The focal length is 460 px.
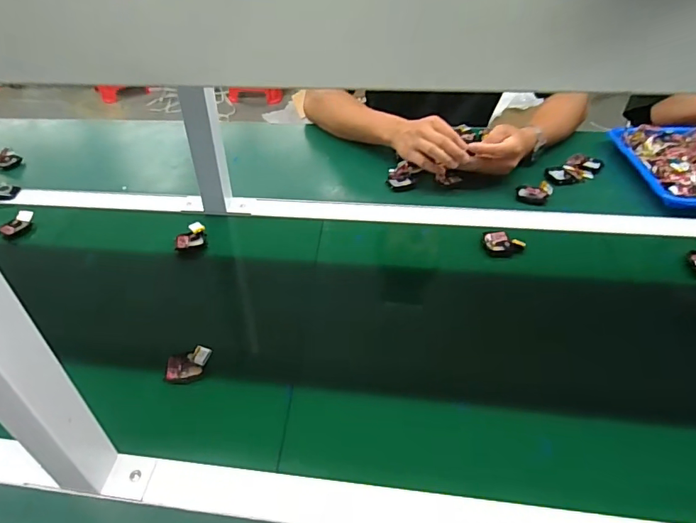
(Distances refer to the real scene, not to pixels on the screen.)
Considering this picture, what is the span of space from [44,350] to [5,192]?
592 millimetres

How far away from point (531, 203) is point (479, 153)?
111 mm

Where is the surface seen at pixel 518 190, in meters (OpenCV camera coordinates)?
(0.270, -0.113, 0.772)

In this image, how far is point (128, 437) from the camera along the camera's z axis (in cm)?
52.0

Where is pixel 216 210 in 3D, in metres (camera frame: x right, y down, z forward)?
(-0.211, -0.081, 0.718)

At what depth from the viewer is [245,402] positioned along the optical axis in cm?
58.8

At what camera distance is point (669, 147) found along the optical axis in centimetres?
84.7

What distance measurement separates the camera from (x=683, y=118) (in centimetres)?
98.1

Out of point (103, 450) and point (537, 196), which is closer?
point (103, 450)

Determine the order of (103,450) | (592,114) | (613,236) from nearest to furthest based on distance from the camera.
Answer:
(103,450)
(613,236)
(592,114)

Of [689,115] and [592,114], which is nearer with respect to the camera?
[689,115]

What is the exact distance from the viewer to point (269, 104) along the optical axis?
2.664 m

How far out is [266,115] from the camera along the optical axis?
254.4cm

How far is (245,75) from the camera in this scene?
318 millimetres

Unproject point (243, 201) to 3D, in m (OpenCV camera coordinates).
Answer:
(-0.172, -0.098, 0.742)

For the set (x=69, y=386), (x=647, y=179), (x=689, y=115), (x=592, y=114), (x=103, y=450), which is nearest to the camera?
(x=69, y=386)

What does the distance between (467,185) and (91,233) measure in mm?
647

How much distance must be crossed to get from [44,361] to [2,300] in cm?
6.3

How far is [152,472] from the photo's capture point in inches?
16.60

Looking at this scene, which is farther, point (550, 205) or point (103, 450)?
point (550, 205)

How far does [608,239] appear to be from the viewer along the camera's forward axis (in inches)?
27.22

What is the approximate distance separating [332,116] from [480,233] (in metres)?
0.402

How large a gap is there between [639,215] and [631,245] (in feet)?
0.276
